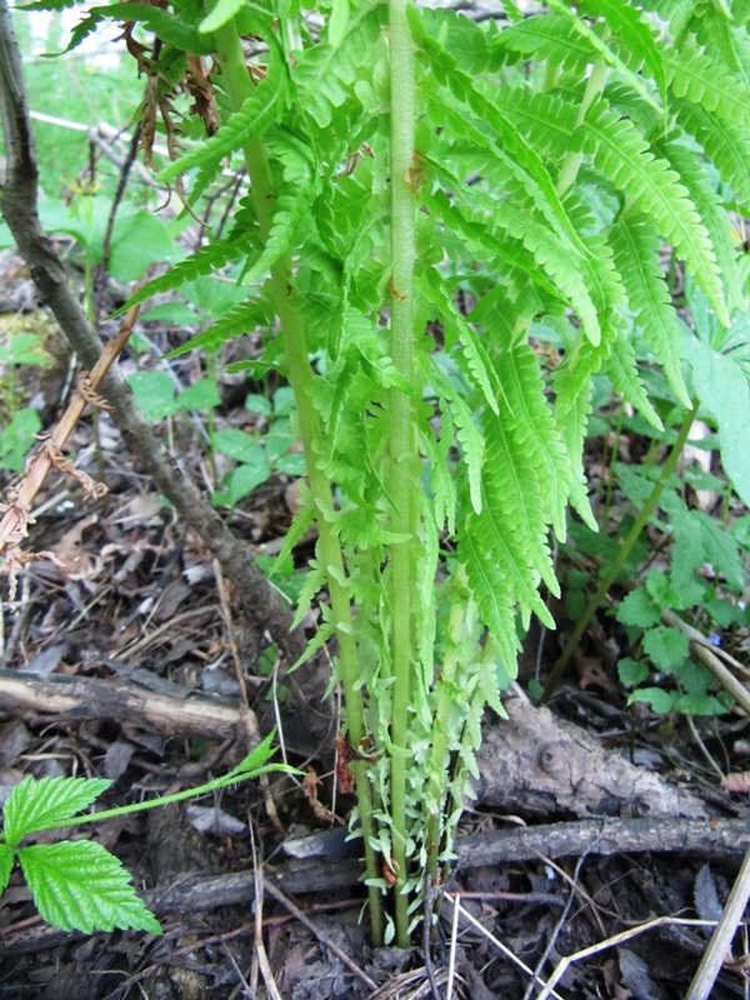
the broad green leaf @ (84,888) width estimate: 3 centimetres.
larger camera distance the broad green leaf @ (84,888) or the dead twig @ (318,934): The dead twig.
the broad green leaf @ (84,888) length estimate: 5 centimetres.
